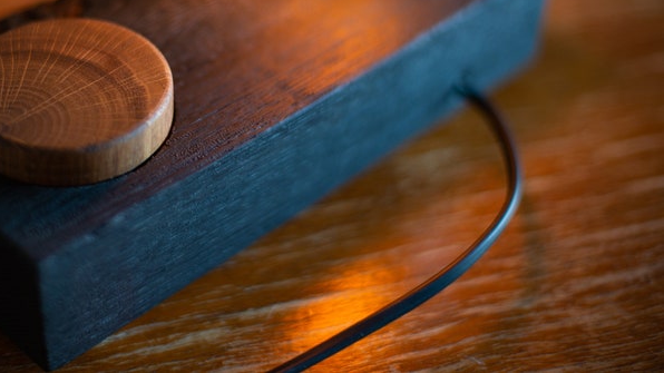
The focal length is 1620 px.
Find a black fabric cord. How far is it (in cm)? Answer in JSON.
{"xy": [447, 271], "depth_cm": 47.6}
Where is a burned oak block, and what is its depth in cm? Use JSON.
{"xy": [233, 125], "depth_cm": 47.6}
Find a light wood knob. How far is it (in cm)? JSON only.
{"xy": [65, 101], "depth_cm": 46.0}
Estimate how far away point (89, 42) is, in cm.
48.1
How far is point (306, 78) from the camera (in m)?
0.494
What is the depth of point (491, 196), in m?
0.520
